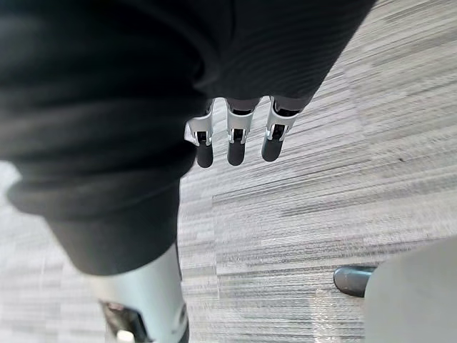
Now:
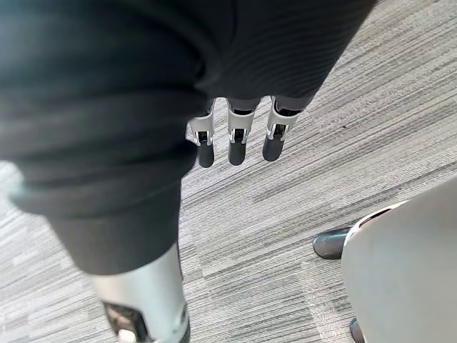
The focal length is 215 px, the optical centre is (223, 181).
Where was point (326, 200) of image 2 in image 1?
[360, 233]
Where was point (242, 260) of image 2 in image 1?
[257, 269]
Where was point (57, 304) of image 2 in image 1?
hidden
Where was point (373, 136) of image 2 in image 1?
[432, 177]
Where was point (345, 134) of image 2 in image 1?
[400, 168]
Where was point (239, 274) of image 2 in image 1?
[251, 281]
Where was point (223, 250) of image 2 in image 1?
[241, 254]
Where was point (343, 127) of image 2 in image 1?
[400, 160]
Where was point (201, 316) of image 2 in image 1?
[207, 311]
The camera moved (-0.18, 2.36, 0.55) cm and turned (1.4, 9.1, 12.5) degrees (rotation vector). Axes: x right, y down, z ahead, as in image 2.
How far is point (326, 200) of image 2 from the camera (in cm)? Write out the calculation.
In image 1: (360, 233)
Lens distortion: small
Corrected for the turn = (360, 233) rotated by (-1.4, -9.1, -12.5) degrees = (324, 209)
Shift in y = 209 − 200 = 9 px, too small to triangulate
Depth by eye ≈ 53.9 cm
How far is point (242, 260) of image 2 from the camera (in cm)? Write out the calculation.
In image 1: (257, 269)
Lens distortion: small
Corrected for the turn = (257, 269) rotated by (-1.4, -9.1, -12.5) degrees = (242, 268)
Shift in y = 268 − 260 = 8 px, too small to triangulate
Depth by eye ≈ 58.8 cm
